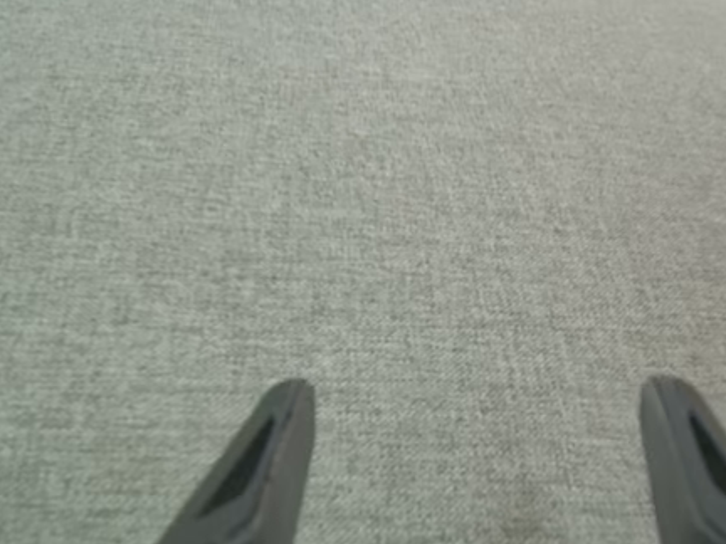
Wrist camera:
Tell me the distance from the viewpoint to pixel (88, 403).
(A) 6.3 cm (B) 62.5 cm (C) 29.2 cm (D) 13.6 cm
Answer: (D) 13.6 cm
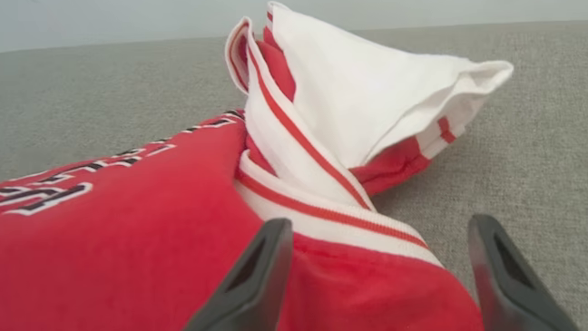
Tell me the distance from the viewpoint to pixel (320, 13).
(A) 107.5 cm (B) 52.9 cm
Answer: (B) 52.9 cm
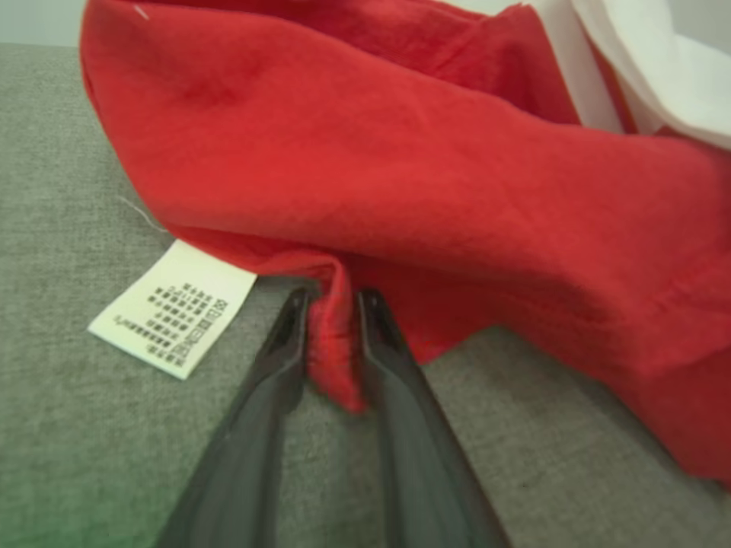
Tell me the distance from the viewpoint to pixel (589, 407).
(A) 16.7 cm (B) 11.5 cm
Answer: (B) 11.5 cm
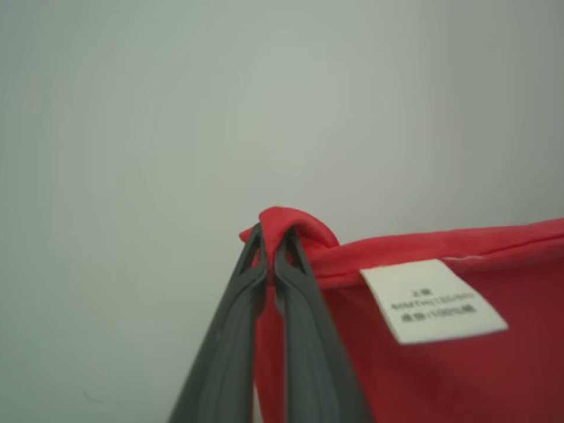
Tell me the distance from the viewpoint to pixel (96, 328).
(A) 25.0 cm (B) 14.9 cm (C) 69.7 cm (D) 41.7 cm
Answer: (D) 41.7 cm
